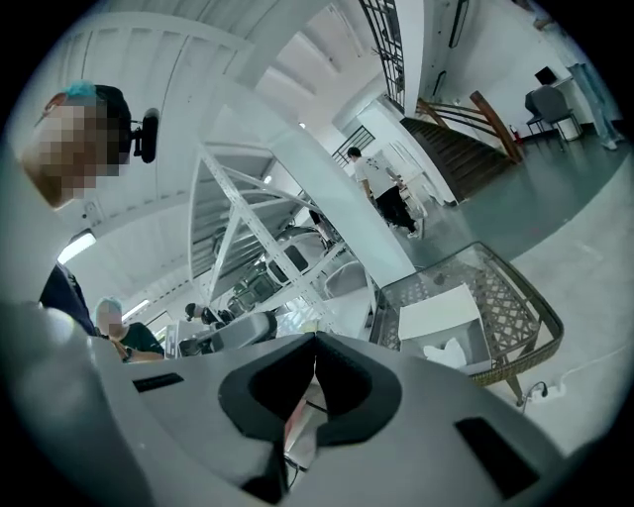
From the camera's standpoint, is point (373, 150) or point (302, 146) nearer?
point (302, 146)

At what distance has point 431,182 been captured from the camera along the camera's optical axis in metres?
2.062

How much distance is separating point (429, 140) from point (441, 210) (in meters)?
1.815

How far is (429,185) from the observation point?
7.172 ft

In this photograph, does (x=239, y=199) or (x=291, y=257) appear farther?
(x=291, y=257)

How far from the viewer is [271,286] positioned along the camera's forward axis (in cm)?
94.4

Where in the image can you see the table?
[514, 308]

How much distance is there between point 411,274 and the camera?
758mm

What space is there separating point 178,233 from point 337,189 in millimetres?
2872

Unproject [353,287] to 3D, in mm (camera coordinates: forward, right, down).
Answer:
(1213, 301, 271)

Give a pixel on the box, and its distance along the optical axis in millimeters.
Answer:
(443, 322), 335 millimeters

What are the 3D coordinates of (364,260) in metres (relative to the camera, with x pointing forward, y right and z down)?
(0.898, 0.290, 0.035)

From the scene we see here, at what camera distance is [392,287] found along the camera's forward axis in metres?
0.799

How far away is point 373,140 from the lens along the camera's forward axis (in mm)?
4446

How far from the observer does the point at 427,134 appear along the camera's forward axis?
7.699 ft

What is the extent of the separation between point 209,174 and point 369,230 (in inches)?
38.78

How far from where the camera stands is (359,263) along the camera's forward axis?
1.139 meters

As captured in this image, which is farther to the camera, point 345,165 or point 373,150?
point 345,165

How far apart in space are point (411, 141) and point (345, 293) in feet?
7.870
